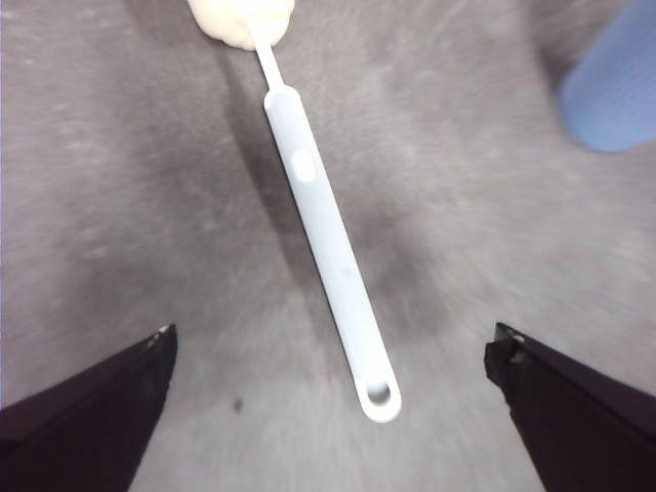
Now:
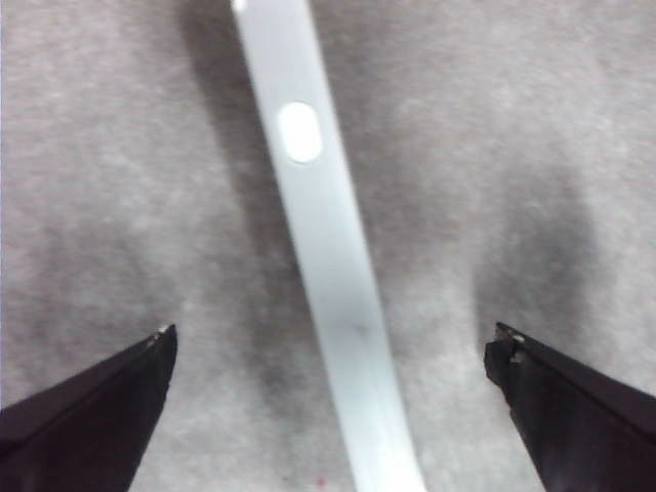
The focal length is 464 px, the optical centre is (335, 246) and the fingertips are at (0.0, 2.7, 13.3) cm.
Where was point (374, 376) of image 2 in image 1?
[357, 301]
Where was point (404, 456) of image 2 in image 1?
[379, 350]
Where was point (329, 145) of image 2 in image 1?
[319, 172]
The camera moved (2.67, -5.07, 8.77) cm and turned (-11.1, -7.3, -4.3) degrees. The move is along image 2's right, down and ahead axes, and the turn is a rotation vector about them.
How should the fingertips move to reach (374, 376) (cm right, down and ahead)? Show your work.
Same point in image 1: (357, 301)
Lens distortion: small
Without the rotation = (357, 301) rotated by (11.1, 7.3, 4.3) degrees = (416, 215)
Parallax in y = 215 - 376 = -161 px
Pixels from centre = 215 - 246 = -31 px
Depth = (focal length · move down - pixels from centre · move ahead) / parallax = (464 · (-5.07) - (-31) · 8.77) / (-161) = (-2352.48 - (-271.87)) / (-161) = -2080.61 / (-161) = 12.9 cm
Right of the camera = (x - centre x) · depth / focal length = (374 - 335) · 12.9 / 464 = 1.1 cm
Down from the camera = (y - centre y) · depth / focal length = (376 - 246) · 12.9 / 464 = 3.6 cm
From the fingertips = (right, down, depth) - fingertips = (1.1, 3.6, 12.9) - (0.0, 2.7, 13.3) = (1.1, 0.9, -0.4) cm
Would closing now pinch that exact spot? yes
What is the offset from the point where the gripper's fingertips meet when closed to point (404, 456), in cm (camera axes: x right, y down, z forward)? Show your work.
Same point in image 1: (379, 350)
Lens distortion: small
Without the rotation = (379, 350) rotated by (11.1, 7.3, 4.3) degrees = (433, 265)
Parallax in y = 265 - 456 = -191 px
Pixels from centre = 265 - 246 = 19 px
Depth = (focal length · move down - pixels from centre · move ahead) / parallax = (464 · (-5.07) - 19 · 8.77) / (-191) = (-2352.48 - 166.63) / (-191) = -2519.11 / (-191) = 13.2 cm
Right of the camera = (x - centre x) · depth / focal length = (404 - 335) · 13.2 / 464 = 2.0 cm
Down from the camera = (y - centre y) · depth / focal length = (456 - 246) · 13.2 / 464 = 6.0 cm
From the fingertips = (right, down, depth) - fingertips = (2.0, 6.0, 13.2) - (0.0, 2.7, 13.3) = (2.0, 3.3, -0.1) cm
Would closing now pinch that exact spot? no
